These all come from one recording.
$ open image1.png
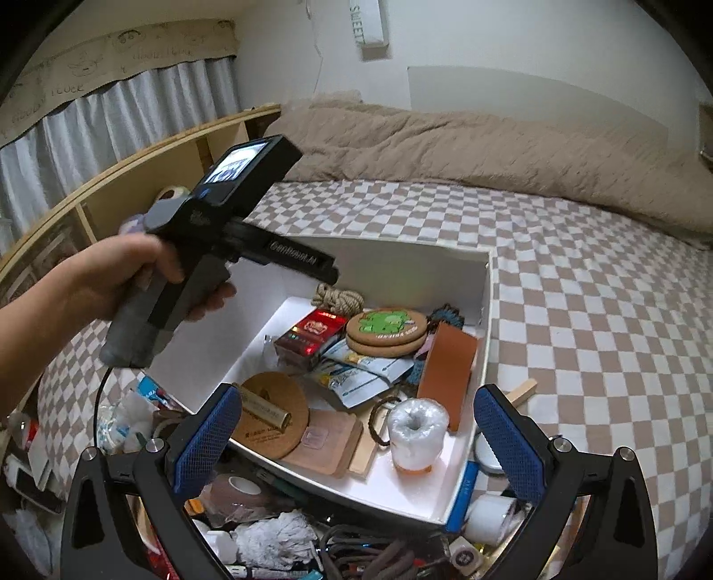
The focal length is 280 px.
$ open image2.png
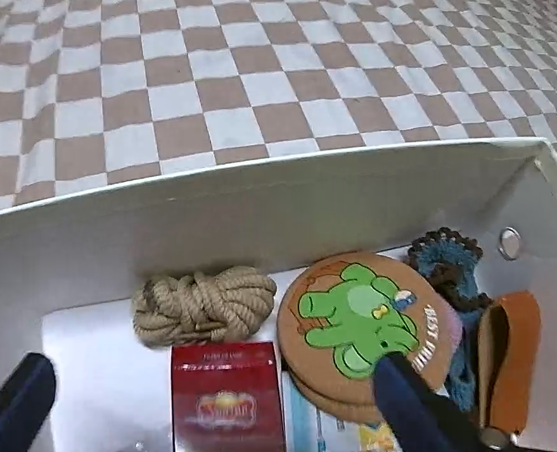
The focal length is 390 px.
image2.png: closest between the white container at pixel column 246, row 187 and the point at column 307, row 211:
the white container at pixel column 246, row 187
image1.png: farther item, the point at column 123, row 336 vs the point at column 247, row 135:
the point at column 247, row 135
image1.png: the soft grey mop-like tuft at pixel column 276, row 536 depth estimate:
144 millimeters
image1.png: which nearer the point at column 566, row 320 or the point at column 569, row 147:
the point at column 566, row 320
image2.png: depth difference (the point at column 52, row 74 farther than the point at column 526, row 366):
95 millimeters
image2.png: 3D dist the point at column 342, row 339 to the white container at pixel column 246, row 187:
102 millimeters
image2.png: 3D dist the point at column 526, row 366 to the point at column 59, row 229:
264 millimeters
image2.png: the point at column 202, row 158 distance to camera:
273 millimeters
